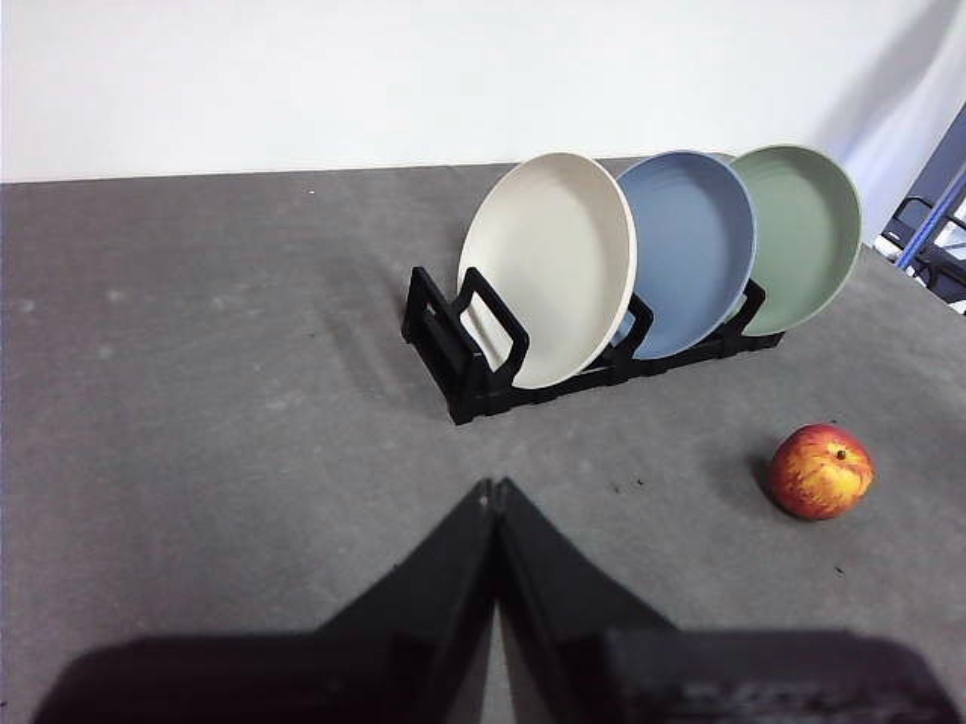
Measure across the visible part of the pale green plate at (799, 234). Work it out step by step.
Actual span ~ 18.1 cm
Edges: (793, 146), (805, 319)
Span in pixels = sqrt((805 - 793)**2 + (319 - 146)**2) = 173 px
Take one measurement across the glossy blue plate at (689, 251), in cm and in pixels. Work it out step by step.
Actual span ~ 18.1 cm
Edges: (682, 153), (698, 339)
Span in pixels = sqrt((698 - 682)**2 + (339 - 153)**2) = 187 px
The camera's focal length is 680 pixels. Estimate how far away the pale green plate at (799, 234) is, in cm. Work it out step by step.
Distance = focal length * actual span / span in pixels = 680 * 18.1 / 173 = 71.1 cm
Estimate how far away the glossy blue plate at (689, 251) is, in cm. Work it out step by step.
Distance = focal length * actual span / span in pixels = 680 * 18.1 / 187 = 65.8 cm
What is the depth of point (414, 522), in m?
0.494
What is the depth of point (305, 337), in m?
0.611
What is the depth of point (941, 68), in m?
1.312
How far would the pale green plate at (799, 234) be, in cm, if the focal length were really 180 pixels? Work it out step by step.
Distance = focal length * actual span / span in pixels = 180 * 18.1 / 173 = 18.8 cm
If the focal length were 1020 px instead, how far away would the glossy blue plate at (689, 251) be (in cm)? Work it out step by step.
Distance = focal length * actual span / span in pixels = 1020 * 18.1 / 187 = 98.7 cm
